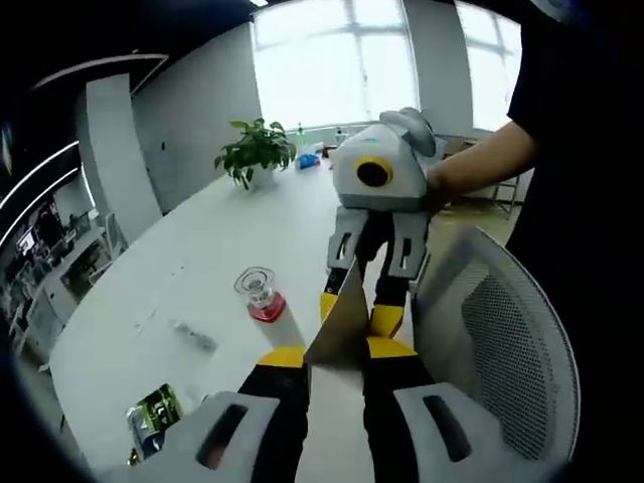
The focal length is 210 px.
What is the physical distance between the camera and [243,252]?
55.2cm

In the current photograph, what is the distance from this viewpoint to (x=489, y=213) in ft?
6.320

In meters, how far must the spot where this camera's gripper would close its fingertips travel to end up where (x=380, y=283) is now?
0.051

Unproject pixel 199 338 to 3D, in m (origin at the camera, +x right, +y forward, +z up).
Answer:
(-0.223, 0.300, -0.172)

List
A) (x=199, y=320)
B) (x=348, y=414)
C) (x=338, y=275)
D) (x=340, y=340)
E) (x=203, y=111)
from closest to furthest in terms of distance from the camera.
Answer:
(x=340, y=340) < (x=338, y=275) < (x=348, y=414) < (x=199, y=320) < (x=203, y=111)

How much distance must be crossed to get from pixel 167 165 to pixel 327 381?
3.651 metres

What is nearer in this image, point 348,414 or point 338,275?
point 338,275

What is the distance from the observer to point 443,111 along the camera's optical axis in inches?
68.82

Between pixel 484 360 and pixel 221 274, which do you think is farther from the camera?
pixel 221 274

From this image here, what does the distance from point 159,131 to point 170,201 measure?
1236 millimetres

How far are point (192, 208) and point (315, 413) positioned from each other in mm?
1086

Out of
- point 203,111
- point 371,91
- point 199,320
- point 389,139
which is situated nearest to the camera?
point 389,139

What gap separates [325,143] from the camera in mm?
2180

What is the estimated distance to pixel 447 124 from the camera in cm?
182.3

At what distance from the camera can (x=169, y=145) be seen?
7.659 feet

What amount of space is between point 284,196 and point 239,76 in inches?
86.88

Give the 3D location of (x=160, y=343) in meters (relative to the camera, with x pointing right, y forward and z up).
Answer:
(-0.350, 0.309, -0.217)

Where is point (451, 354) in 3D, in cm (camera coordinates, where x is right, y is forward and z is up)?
(18.4, 24.1, -16.7)

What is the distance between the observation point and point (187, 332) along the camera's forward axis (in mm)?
315

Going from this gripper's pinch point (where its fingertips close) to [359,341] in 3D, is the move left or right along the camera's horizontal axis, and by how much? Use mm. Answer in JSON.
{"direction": "right", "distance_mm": 23}

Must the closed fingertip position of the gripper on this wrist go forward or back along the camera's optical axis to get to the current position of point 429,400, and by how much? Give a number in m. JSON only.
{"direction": "back", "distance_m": 0.074}

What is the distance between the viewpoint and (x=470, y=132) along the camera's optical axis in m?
1.796

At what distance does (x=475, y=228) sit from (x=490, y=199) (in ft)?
9.200

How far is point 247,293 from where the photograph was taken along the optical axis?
195mm

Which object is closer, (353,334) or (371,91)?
(353,334)

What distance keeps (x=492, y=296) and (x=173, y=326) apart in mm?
576

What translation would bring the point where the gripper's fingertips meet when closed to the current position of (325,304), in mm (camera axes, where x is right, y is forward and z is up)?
(2, 31, 3)
